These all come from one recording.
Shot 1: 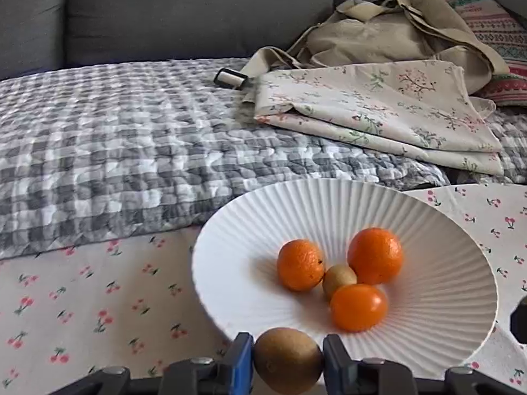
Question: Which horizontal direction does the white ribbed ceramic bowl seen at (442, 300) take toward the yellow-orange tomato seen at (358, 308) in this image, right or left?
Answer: left

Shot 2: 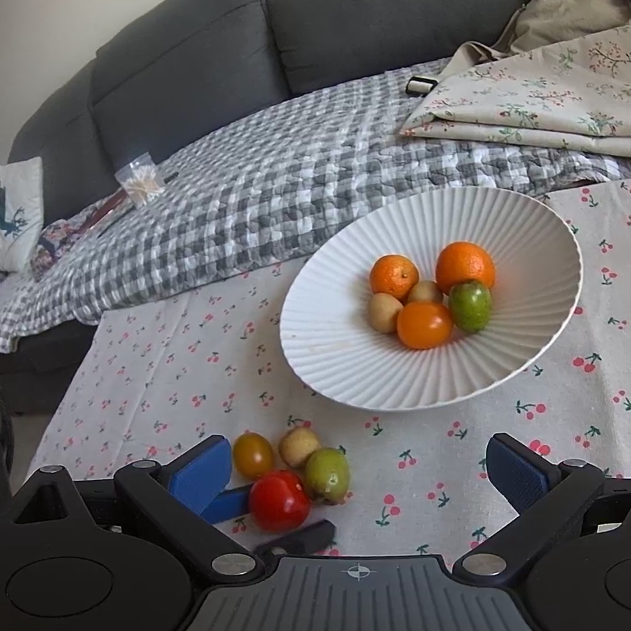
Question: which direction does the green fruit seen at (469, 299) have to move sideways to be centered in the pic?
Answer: left

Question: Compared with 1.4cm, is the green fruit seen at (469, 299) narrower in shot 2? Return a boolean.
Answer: false

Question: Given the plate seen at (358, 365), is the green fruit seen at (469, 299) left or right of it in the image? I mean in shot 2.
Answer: right

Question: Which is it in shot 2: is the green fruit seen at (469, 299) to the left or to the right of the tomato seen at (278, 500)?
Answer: right

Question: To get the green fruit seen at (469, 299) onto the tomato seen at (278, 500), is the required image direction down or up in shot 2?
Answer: down

